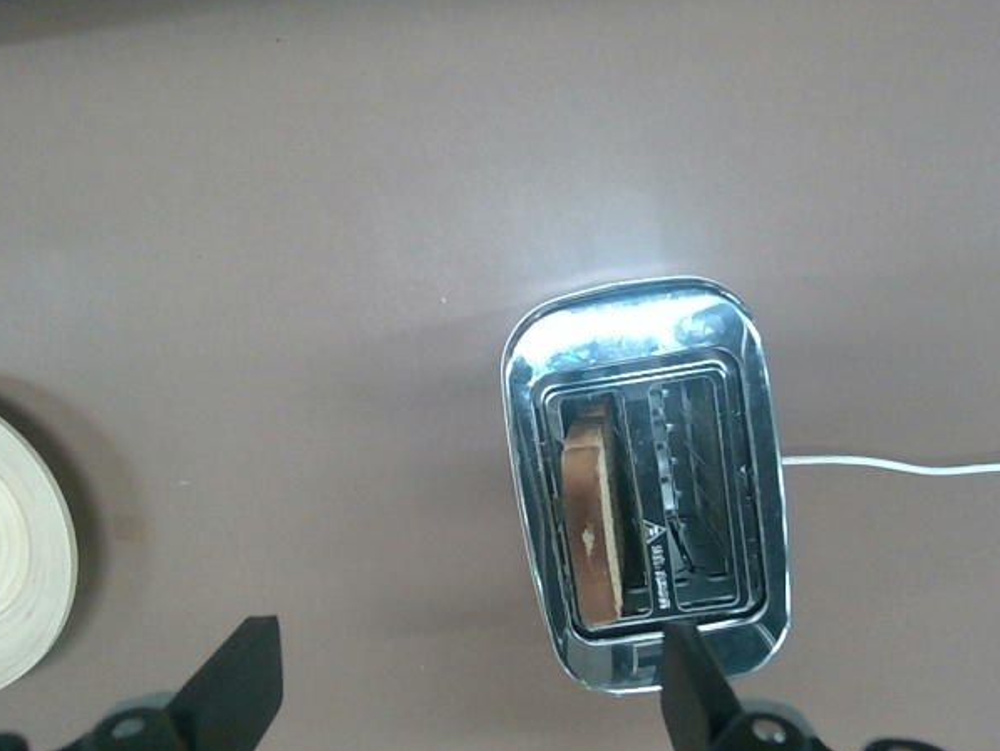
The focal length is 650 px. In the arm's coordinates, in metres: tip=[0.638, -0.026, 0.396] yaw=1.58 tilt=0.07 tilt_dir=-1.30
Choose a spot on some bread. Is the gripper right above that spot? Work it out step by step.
Bread: pixel (590, 498)
Spot straight below the gripper: (525, 451)
Gap right in the picture ≈ 0.036 m
Gap up in the picture ≈ -0.015 m
Picture right, in the arm's axes = (cos(yaw), sin(yaw)) = (cos(1.58), sin(1.58)) = (-0.009, 1.000)
Picture up, in the arm's axes = (-sin(yaw), cos(yaw)) = (-1.000, -0.009)
Move = gap right · picture right + gap up · picture up = 0.036 · (-0.009, 1.000) + (-0.015) · (-1.000, -0.009) = (0.015, 0.036) m
New position = tip + move = (0.638, -0.026) + (0.015, 0.036) = (0.653, 0.010) m
Length of the move = √(0.015² + 0.036²) = 0.039 m
Lined up (within 0.02 m)? 0.039 ≥ 0.02, so no
